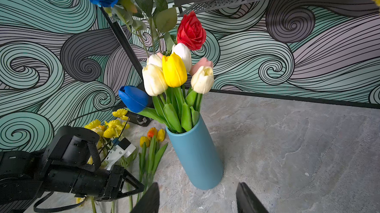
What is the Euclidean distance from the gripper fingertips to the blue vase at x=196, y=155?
20.1 centimeters.

